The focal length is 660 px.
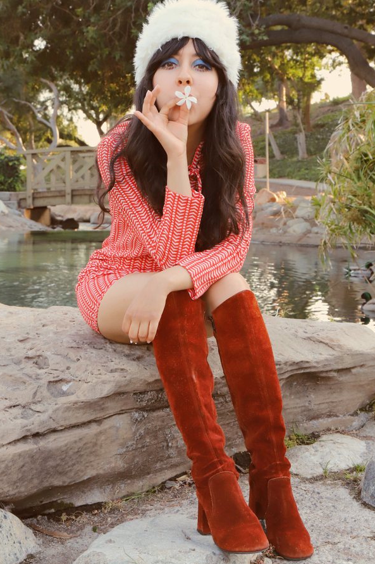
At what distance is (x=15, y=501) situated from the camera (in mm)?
2088

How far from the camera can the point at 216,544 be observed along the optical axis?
1.75 m

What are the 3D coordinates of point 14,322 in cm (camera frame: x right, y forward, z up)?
(-70, 268, -16)

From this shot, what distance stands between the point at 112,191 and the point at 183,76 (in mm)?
467

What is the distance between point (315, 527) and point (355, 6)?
46.1 feet

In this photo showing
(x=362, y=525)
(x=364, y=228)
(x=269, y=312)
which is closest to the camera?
(x=362, y=525)

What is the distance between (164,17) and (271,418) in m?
1.37

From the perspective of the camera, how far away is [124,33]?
11803 mm

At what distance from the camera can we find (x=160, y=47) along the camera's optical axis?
7.31 ft

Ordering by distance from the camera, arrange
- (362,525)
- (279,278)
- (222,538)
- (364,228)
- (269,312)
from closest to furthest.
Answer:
(222,538)
(362,525)
(364,228)
(269,312)
(279,278)

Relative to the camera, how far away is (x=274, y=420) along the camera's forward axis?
1.94 meters

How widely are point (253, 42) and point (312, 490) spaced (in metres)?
11.1

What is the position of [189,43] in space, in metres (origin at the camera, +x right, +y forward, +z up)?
(0.01, 2.19, 0.80)

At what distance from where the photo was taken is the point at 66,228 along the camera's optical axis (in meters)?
17.7

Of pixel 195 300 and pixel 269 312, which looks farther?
pixel 269 312

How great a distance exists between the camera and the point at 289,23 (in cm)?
1243

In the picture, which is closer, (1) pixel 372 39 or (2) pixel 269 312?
(2) pixel 269 312

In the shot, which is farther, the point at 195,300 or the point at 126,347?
the point at 126,347

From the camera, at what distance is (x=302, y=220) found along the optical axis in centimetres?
1249

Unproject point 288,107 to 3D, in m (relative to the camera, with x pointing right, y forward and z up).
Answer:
(4.65, 30.19, 8.05)

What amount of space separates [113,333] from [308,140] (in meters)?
23.7

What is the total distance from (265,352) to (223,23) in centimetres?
115

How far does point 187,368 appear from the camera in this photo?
1.89 meters
